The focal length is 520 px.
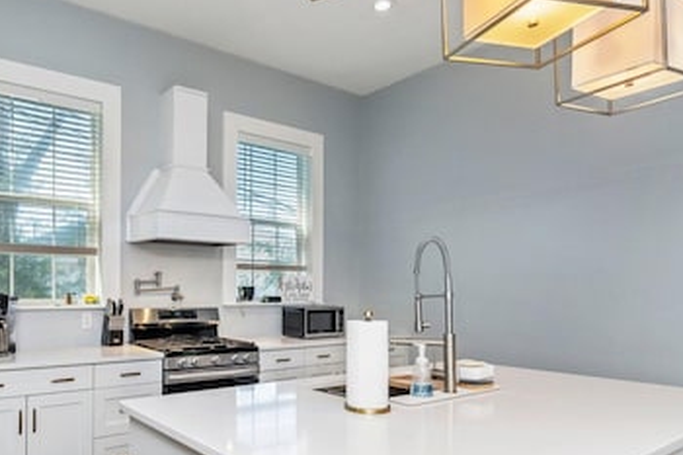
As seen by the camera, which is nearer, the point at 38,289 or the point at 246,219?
the point at 38,289

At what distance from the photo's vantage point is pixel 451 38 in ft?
14.6

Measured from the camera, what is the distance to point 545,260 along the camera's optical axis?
163 inches

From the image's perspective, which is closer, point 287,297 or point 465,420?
point 465,420

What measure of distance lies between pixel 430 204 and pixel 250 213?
162 cm

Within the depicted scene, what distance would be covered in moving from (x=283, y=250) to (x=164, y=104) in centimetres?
175

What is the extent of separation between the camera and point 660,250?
364 cm

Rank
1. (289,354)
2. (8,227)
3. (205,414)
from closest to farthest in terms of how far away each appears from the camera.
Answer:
1. (205,414)
2. (8,227)
3. (289,354)

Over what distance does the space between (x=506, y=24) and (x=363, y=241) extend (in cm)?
376

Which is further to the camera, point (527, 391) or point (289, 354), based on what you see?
point (289, 354)

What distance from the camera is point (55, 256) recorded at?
3245 mm

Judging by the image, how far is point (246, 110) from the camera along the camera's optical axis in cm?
457

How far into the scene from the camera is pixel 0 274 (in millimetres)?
2958

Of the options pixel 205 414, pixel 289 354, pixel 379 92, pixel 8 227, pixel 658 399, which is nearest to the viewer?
pixel 205 414

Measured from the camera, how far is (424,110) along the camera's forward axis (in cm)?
508

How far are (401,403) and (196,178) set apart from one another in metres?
2.57

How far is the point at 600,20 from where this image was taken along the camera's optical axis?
2.09 m

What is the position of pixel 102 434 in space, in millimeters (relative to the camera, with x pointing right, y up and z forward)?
(-1407, -1220, 2741)

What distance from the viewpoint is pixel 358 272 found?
548 cm

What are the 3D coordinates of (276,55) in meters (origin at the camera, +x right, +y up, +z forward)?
(-0.61, 1.47, 4.57)

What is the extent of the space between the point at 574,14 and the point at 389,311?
369 cm

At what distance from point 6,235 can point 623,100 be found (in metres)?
4.17

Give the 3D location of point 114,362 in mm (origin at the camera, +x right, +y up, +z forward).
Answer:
(-1360, -804, 2825)
